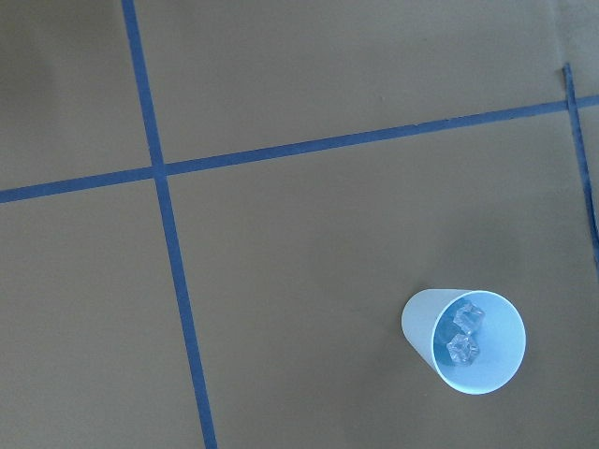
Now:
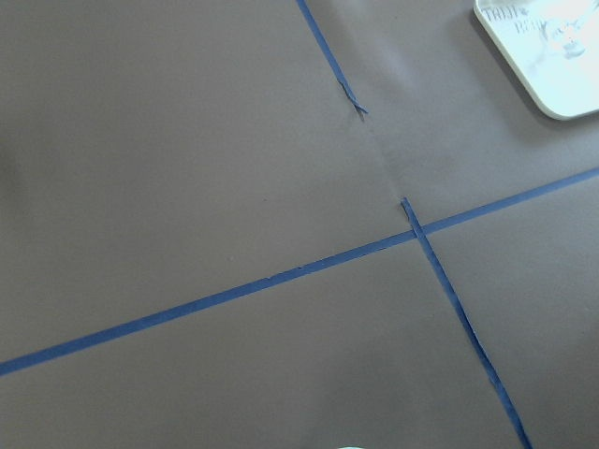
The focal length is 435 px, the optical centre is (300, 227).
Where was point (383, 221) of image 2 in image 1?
[539, 85]
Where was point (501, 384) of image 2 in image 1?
out of view
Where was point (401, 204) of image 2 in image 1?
[563, 70]
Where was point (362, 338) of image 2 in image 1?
[491, 198]
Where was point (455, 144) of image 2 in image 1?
out of view
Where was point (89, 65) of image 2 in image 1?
out of view
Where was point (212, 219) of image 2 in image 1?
[371, 53]
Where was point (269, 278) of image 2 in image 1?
[416, 125]
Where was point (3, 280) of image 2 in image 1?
[173, 83]
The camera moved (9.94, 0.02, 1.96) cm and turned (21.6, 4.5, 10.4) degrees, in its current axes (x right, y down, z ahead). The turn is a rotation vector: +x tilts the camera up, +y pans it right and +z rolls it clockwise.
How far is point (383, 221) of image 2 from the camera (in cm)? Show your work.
Same point in image 1: (539, 85)
Lens distortion: small
Without the rotation = (539, 85) rotated by (-21.6, -4.5, -10.4) degrees = (471, 221)
Shift in x = 471 - 383 = 88 px
Pixels from centre = 471 - 300 = 171 px
Depth = (focal length * move right - pixels from centre * move ahead) / shift = (435 * 9.94 - 171 * 1.96) / 88 = (4323.9 - 335.16) / 88 = 3988.74 / 88 = 45.3 cm
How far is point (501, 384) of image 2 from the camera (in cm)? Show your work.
Same point in image 1: out of view, so can't triangulate
Depth: about 40.3 cm
